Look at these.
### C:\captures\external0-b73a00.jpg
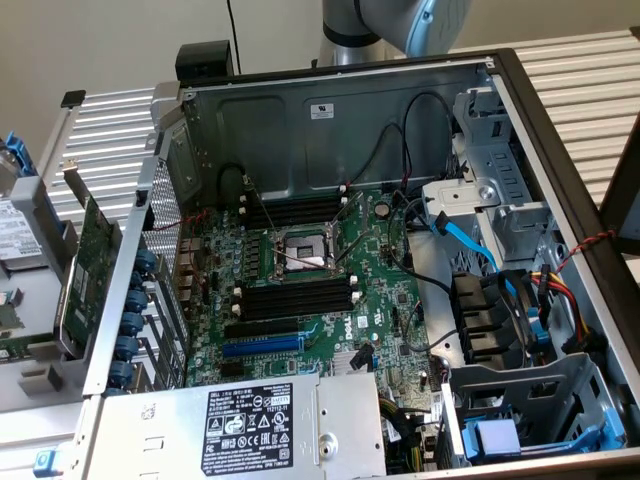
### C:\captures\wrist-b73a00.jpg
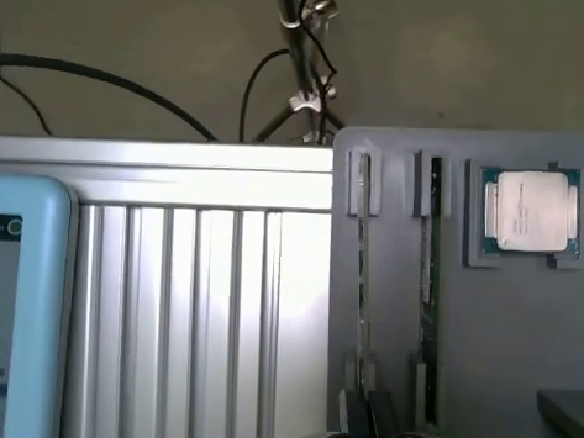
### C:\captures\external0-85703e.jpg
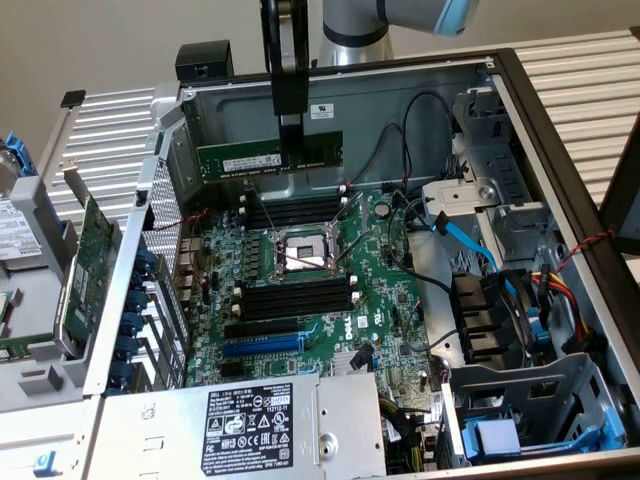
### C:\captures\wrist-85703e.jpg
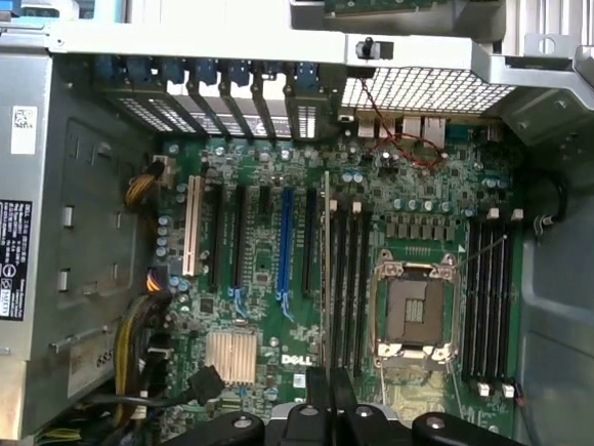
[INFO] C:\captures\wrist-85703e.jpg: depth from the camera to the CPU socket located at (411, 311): 35.1 cm
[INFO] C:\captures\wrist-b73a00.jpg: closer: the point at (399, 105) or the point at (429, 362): the point at (429, 362)
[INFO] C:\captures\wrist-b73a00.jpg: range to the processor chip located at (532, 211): 24.8 cm
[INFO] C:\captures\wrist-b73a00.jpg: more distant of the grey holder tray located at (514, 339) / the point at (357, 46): the point at (357, 46)
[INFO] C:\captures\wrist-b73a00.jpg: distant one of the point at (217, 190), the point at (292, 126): the point at (292, 126)
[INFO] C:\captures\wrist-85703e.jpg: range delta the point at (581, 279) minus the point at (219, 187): -7.2 cm
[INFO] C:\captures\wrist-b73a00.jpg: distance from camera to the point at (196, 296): 28.1 cm
